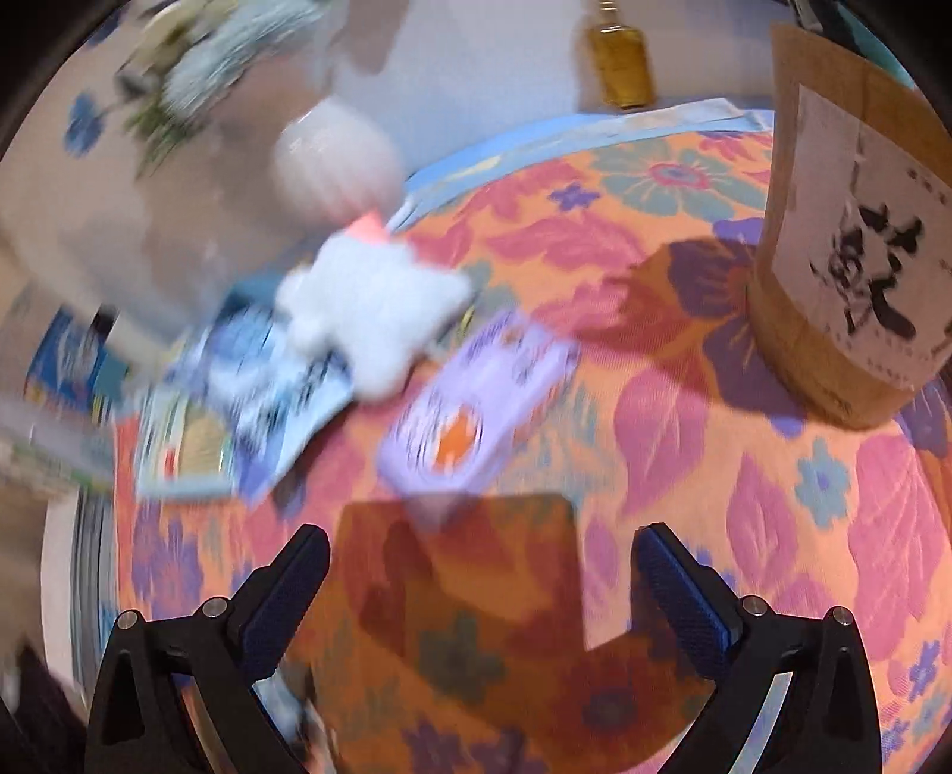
**Would the lilac tissue pack at (476, 411) go between two walls 2.9 cm apart?**
no

**Give the depth of the plush toy at (375, 310) relative to the camera.**
15.2 cm

**How long is it, the lilac tissue pack at (476, 411)?**
8.0 cm

